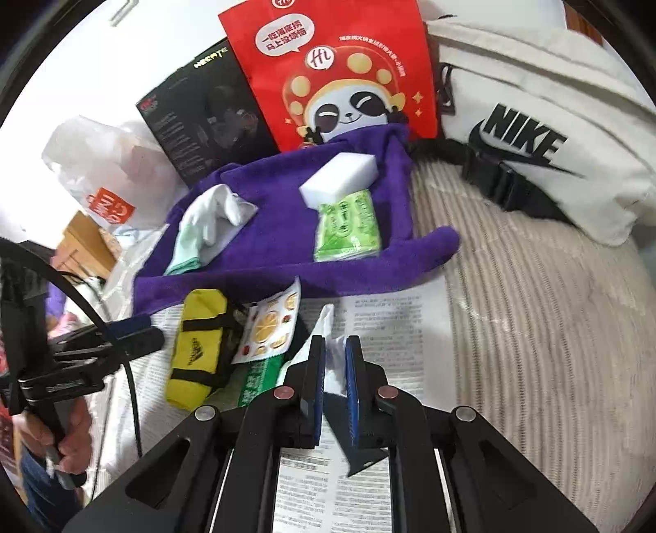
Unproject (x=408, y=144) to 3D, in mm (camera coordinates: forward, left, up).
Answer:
(270, -93, 164)

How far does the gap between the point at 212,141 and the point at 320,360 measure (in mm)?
385

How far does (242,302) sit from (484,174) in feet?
0.905

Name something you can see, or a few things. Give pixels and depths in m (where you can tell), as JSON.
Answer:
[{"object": "cream Nike bag", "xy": [533, 122]}, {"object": "green tissue pack", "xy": [349, 229], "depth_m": 0.196}, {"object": "purple towel", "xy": [283, 245], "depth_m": 0.257}, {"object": "black strap", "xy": [364, 455], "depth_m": 0.130}, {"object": "white sponge", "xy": [338, 180], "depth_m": 0.244}, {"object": "red panda bag", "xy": [336, 69], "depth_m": 0.223}]

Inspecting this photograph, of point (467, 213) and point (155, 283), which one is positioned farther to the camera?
point (155, 283)

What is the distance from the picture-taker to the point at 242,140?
1.069 feet

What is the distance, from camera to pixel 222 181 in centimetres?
35.6

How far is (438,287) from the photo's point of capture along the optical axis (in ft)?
0.598

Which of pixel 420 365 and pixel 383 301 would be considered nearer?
pixel 420 365

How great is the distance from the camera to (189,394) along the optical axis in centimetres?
15.9

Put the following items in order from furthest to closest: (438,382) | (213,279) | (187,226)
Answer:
1. (187,226)
2. (213,279)
3. (438,382)

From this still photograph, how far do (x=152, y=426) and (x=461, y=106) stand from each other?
48.0cm

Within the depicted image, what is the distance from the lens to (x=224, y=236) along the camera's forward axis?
295 mm

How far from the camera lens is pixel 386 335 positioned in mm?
175

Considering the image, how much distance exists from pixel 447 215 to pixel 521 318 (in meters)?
0.125

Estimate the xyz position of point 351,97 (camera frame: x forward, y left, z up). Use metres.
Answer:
(0.250, -0.022, 0.221)

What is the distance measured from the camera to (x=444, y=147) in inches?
10.57

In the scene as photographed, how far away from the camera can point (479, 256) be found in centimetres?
19.0
